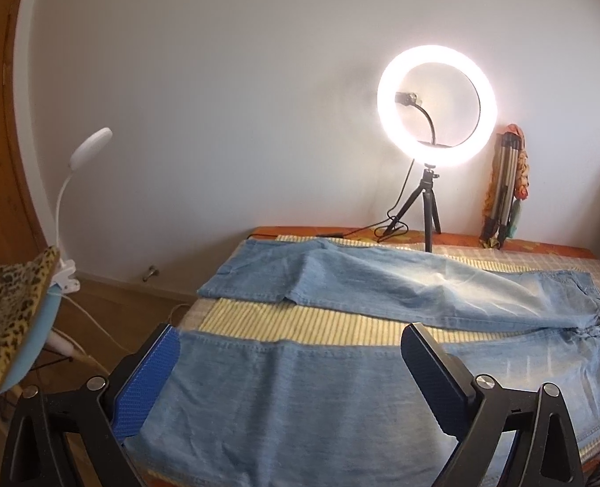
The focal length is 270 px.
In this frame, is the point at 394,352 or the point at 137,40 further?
the point at 137,40

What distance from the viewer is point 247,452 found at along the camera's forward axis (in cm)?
22.1

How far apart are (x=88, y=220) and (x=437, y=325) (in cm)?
120.0

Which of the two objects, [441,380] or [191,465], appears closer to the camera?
[441,380]

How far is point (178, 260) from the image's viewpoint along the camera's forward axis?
0.870 m

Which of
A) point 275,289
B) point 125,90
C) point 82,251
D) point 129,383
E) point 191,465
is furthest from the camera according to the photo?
point 82,251

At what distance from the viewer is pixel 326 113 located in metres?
0.576

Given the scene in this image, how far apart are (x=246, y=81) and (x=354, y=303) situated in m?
0.548

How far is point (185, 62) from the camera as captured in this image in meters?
0.548

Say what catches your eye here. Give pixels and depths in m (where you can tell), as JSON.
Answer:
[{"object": "leopard cloth", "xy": [0, 311]}, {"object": "folded tripod", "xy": [506, 192], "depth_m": 0.532}]

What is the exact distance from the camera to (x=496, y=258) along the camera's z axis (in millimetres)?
555

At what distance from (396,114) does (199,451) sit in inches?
26.00

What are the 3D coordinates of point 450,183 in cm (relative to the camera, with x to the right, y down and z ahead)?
(38.2, -15.5, 60.7)

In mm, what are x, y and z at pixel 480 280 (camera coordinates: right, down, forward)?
(353, 70, 446)

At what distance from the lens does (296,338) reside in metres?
0.375

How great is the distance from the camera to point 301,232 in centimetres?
70.3

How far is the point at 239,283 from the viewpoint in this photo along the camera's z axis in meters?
0.491

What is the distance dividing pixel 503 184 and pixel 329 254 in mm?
486
